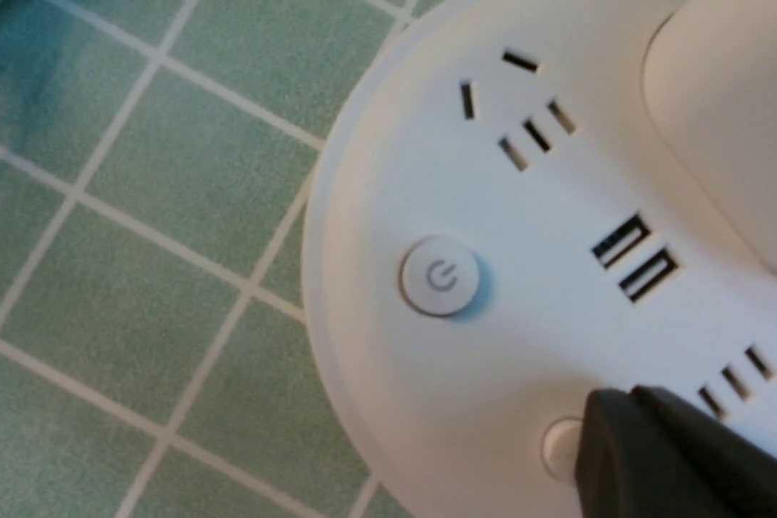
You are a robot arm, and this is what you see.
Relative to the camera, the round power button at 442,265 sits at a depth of 11.9 centimetres.
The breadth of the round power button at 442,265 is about 1.4 centimetres.
